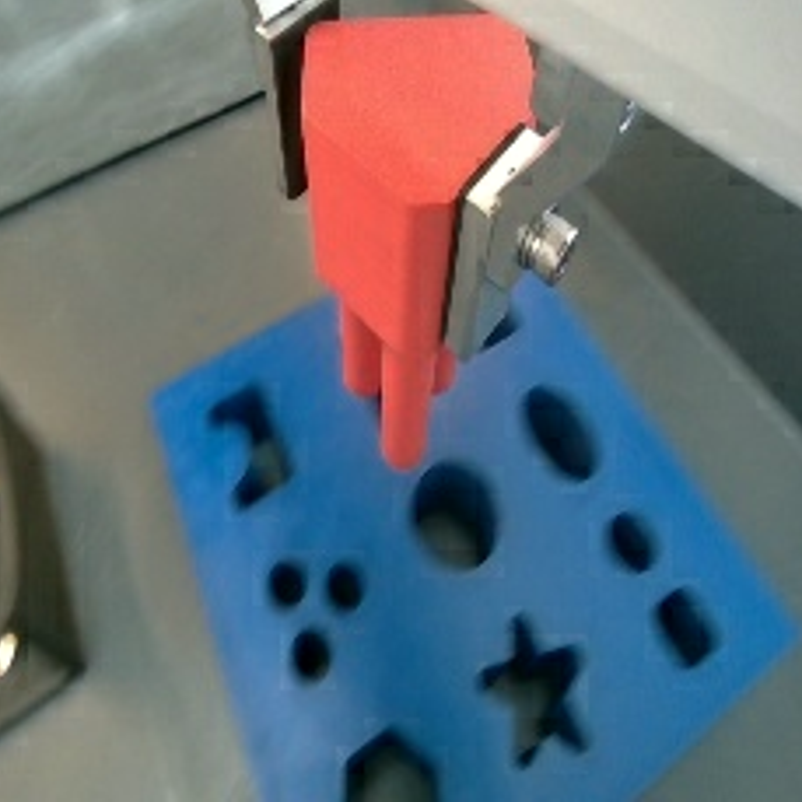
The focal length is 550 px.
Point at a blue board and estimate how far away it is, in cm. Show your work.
Position in the image: (548, 607)
Edge pixels: (211, 627), (695, 485)
Span in pixels = √((695 − 211)² + (627 − 485)²) = 504 px
True span ≈ 23.6 cm
Depth = focal length × true span / span in pixels = 550 × 23.6 / 504 = 25.8 cm
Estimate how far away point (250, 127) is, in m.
0.47
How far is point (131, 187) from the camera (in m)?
0.44
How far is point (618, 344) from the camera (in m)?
0.36
